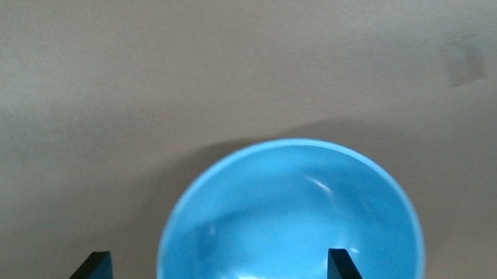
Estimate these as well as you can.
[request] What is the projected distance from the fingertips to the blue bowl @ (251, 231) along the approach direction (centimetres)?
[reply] 5.7
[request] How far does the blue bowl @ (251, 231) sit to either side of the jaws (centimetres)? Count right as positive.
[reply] 1.4
